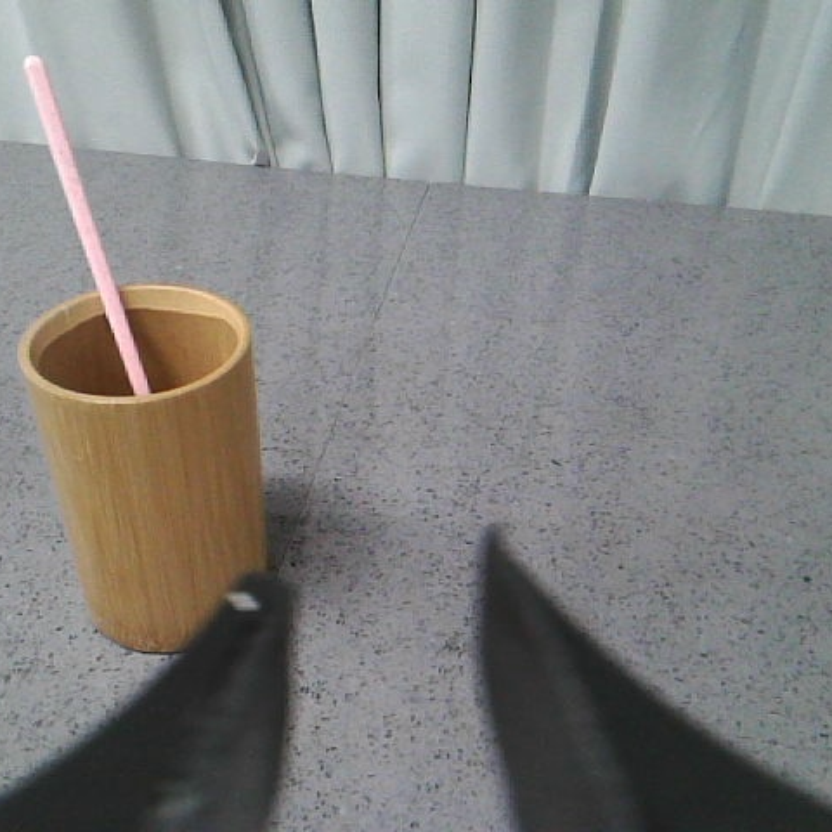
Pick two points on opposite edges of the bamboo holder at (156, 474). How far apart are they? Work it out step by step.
True size: about 7.7 cm
Edges: (57, 493), (258, 436)
Apparent size = sqrt((258 - 57)^2 + (493 - 436)^2) = 209 px
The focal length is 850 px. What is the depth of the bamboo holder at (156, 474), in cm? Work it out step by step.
Depth = focal length * true size / apparent size = 850 * 7.7 / 209 = 31.3 cm
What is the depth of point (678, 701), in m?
0.341
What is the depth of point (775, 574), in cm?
39.5
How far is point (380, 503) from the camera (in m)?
0.430
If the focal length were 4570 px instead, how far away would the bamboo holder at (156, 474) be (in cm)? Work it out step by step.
Depth = focal length * true size / apparent size = 4570 * 7.7 / 209 = 168.4 cm
